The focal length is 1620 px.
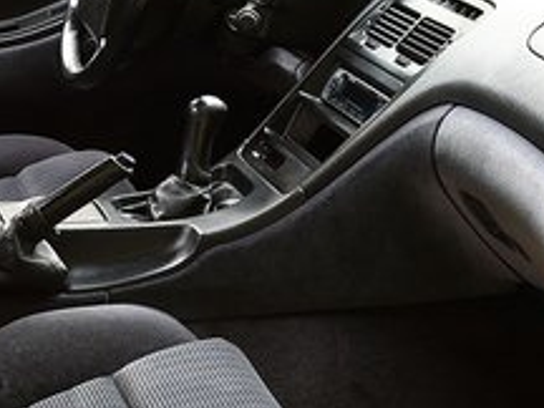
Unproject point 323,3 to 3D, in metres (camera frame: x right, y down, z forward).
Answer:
(0.10, -0.39, 3.18)

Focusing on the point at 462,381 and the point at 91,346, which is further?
the point at 462,381

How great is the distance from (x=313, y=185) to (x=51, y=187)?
2.09ft

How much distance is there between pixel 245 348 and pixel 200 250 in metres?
0.19

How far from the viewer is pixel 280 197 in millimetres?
2847

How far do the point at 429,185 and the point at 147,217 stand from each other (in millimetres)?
563

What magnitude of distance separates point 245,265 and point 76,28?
0.90 m

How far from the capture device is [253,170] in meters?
3.05

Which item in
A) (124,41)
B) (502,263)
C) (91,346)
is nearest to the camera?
(91,346)

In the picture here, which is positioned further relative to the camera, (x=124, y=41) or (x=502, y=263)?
(x=124, y=41)

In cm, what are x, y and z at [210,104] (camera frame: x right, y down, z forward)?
(-12, -19, 303)

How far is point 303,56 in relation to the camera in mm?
3265

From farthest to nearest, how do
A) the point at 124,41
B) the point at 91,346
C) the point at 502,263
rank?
the point at 124,41 > the point at 502,263 > the point at 91,346

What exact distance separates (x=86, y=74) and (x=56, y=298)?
0.72 metres

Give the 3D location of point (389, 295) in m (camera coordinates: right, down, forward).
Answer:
(0.20, 0.16, 2.81)

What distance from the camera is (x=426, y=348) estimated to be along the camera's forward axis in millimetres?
2819

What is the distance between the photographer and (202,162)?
9.97 feet

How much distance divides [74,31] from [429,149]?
1030 mm

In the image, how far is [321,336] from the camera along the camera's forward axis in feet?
9.19

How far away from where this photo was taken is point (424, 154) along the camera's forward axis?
2.72 m

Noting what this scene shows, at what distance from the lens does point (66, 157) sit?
336 cm

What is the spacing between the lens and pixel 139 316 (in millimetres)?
2302

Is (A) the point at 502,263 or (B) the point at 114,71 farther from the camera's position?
(B) the point at 114,71
